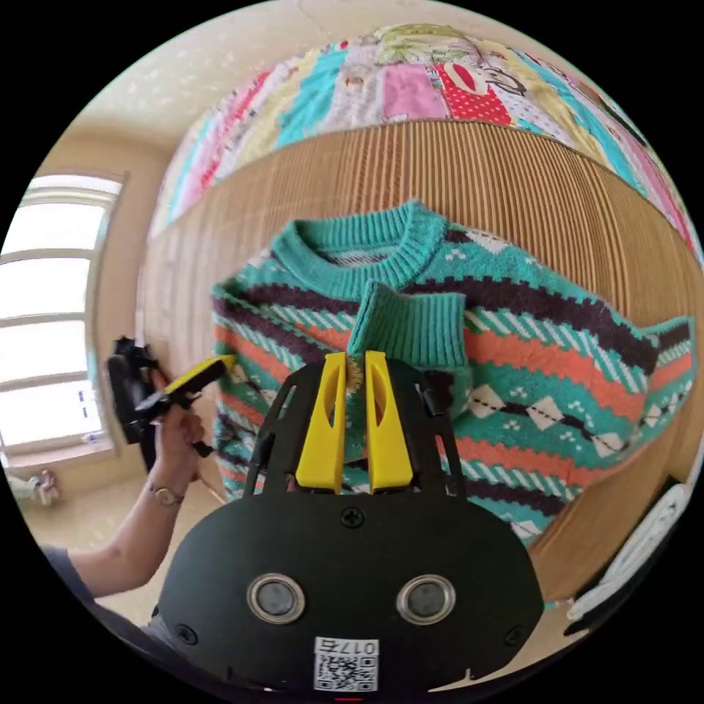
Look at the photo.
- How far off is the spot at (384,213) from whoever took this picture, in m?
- 0.16 meters
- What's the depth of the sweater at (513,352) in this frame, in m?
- 0.13 meters
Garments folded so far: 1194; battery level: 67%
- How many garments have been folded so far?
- So far, 1194 garments have been folded.
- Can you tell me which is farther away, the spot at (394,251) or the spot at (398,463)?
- the spot at (394,251)
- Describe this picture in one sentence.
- A black gripper with yellow fingers is at the folded cuff of a patterned knit sweater lying on a striped brown surface, while a person's hand holds another gripper at the left.
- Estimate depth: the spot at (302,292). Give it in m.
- 0.21 meters
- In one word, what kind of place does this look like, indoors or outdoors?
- Indoors
